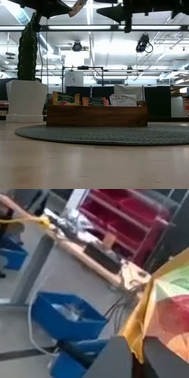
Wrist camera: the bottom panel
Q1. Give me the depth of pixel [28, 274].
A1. Its depth is about 2998 mm.

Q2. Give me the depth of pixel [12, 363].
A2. Its depth is about 2340 mm.

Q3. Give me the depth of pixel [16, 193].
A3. Its depth is about 2778 mm.

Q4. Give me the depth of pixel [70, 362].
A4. Its depth is about 2351 mm.

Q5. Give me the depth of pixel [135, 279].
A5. Its depth is about 2293 mm.

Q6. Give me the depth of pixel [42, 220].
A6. Its depth is about 2483 mm.

